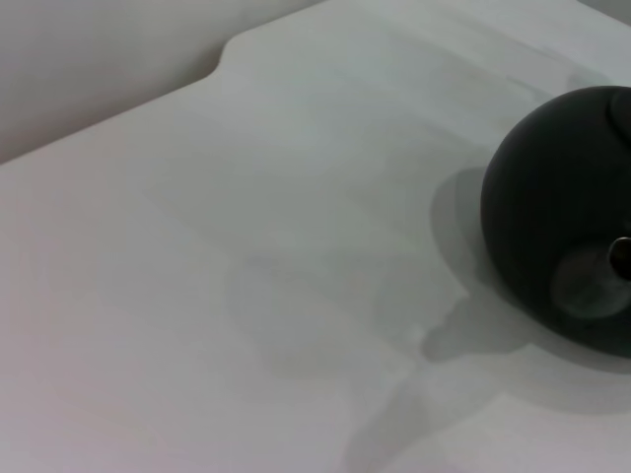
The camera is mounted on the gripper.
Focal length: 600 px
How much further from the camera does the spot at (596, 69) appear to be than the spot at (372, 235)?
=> 0.191 metres
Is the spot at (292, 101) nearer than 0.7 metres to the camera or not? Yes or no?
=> Yes
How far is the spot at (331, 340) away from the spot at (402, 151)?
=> 0.150 metres
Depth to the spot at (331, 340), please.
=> 0.252 metres
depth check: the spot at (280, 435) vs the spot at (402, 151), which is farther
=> The spot at (402, 151)
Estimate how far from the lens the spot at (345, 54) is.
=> 0.424 metres
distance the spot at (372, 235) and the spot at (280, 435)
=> 0.119 metres
